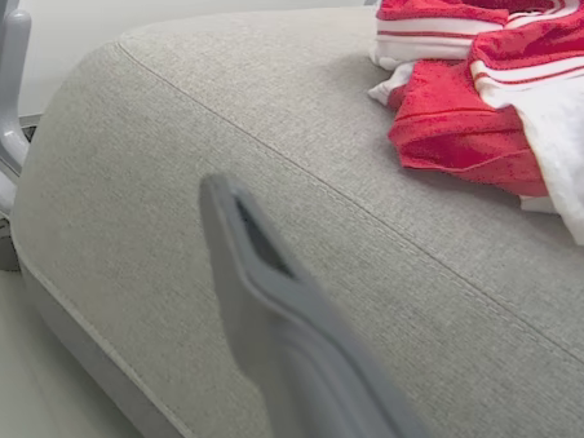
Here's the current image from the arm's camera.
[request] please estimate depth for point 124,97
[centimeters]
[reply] Roughly 46.3 cm
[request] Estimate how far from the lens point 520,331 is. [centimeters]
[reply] Roughly 37.6 cm
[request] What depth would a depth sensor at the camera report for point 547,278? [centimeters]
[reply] Roughly 39.4 cm
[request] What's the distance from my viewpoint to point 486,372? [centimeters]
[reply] Roughly 37.4 cm
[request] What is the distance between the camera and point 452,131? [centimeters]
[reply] Roughly 41.0 cm
